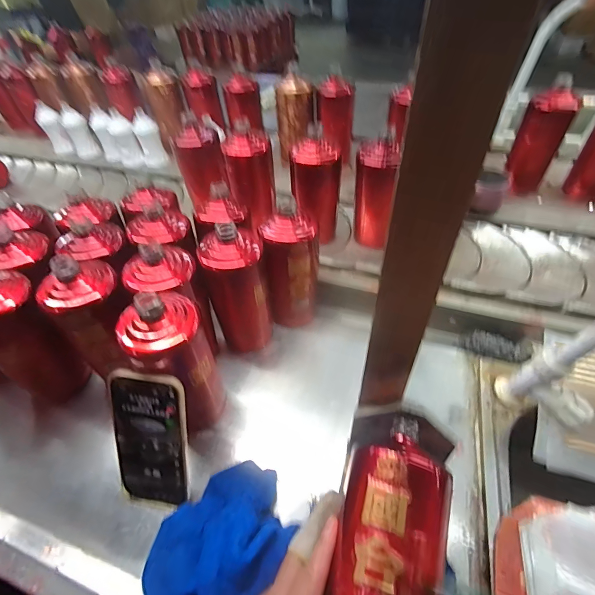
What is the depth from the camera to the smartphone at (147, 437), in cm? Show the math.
Edge pixels: (145, 373), (153, 503)
True size across the line of sight: about 13.7 cm
Size in the image = sqrt((153 - 145)^2 + (503 - 373)^2) = 130 px
Focal length: about 340 px
Depth = focal length * true size / size in the image = 340 * 13.7 / 130 = 35.8 cm
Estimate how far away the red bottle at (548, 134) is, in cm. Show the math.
Edge pixels: (571, 74), (510, 191)
True size across the line of sight: about 24.4 cm
Size in the image = sqrt((571 - 510)^2 + (191 - 74)^2) = 132 px
Depth = focal length * true size / size in the image = 340 * 24.4 / 132 = 62.8 cm
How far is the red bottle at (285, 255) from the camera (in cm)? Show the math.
Edge pixels: (283, 198), (300, 327)
True size across the line of sight: about 19.0 cm
Size in the image = sqrt((300 - 283)^2 + (327 - 198)^2) = 130 px
Depth = focal length * true size / size in the image = 340 * 19.0 / 130 = 49.7 cm
